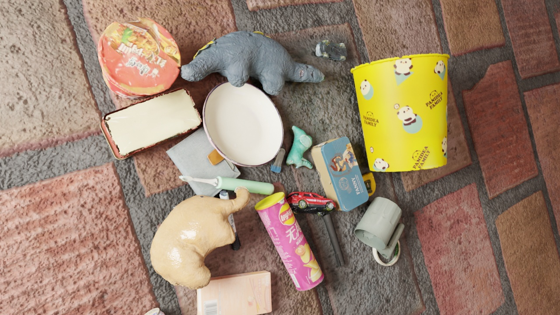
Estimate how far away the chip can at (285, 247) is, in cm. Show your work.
Opposite edges: (267, 196), (313, 287)
Physical span across the view ≈ 22.3 cm
Apparent span = sqrt((313 - 267)^2 + (287 - 196)^2) = 102 px
Focal length ≈ 400 px
Depth = focal length * physical span / apparent span = 400 * 22.3 / 102 = 87.5 cm
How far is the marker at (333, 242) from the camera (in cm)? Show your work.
Opposite edges: (326, 214), (342, 266)
Physical span across the view ≈ 13.0 cm
Apparent span = sqrt((342 - 326)^2 + (266 - 214)^2) = 54 px
Depth = focal length * physical span / apparent span = 400 * 13.0 / 54 = 96.3 cm
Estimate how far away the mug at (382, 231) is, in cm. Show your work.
Opposite edges: (396, 204), (370, 247)
Physical span across the view ≈ 12.6 cm
Apparent span = sqrt((396 - 370)^2 + (247 - 204)^2) = 50 px
Depth = focal length * physical span / apparent span = 400 * 12.6 / 50 = 100.8 cm
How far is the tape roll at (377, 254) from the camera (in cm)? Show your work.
Opposite edges: (372, 256), (401, 248)
Physical span across the view ≈ 7.6 cm
Apparent span = sqrt((401 - 372)^2 + (256 - 248)^2) = 30 px
Depth = focal length * physical span / apparent span = 400 * 7.6 / 30 = 101.3 cm
